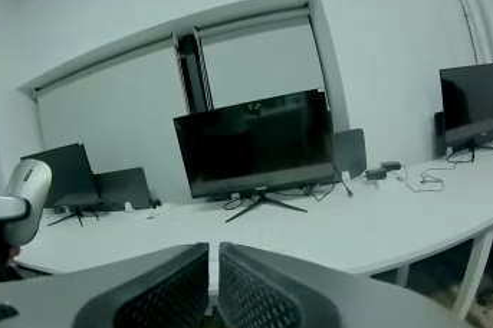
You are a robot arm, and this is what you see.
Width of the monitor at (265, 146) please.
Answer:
36.7 centimeters
